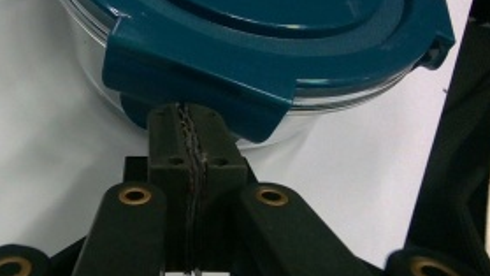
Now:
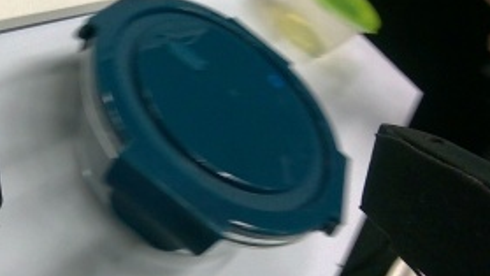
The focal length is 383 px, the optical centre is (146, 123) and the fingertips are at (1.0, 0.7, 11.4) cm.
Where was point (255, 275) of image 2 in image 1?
[339, 152]
